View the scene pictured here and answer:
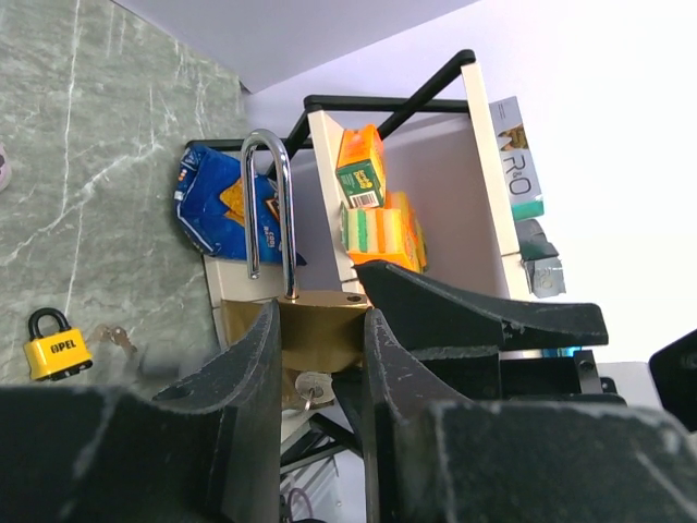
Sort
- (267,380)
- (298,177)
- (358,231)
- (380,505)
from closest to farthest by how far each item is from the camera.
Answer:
1. (380,505)
2. (267,380)
3. (358,231)
4. (298,177)

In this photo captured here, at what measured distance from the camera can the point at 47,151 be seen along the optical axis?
0.451m

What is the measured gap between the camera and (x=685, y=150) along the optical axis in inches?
23.70

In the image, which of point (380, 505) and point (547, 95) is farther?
point (547, 95)

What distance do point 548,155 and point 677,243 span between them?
222 millimetres

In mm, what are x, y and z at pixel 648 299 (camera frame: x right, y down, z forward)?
(442, 51, 618)

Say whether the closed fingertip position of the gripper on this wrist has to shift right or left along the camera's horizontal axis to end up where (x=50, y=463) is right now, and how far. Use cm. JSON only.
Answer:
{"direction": "left", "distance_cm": 1.6}

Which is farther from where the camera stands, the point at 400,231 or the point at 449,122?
the point at 449,122

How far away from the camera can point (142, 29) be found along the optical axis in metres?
0.614

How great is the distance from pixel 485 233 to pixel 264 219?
0.366 m

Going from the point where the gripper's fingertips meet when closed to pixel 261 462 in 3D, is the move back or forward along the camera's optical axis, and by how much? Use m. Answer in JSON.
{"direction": "back", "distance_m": 0.061}

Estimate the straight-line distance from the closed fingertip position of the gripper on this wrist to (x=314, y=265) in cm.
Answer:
68.0

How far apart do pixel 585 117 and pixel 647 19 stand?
0.156 metres

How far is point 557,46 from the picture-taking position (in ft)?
2.184

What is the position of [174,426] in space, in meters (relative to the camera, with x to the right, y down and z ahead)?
(-0.018, 0.017, 0.045)

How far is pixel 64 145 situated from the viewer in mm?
471

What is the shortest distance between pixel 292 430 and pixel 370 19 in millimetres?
712

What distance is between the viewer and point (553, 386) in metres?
0.216

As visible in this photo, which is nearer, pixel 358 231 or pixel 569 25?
pixel 358 231

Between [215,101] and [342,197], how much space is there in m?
0.348

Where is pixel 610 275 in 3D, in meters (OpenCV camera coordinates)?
(0.397, 0.016, 0.637)

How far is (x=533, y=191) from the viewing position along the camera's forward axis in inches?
21.30

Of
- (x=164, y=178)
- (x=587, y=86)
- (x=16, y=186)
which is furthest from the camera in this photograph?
(x=587, y=86)

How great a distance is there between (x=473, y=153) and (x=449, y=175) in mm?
53

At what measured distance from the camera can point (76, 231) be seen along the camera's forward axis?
0.464 metres

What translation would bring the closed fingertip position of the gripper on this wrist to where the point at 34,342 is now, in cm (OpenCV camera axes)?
(-27.9, 5.4, 23.4)

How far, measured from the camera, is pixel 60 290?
0.434 metres
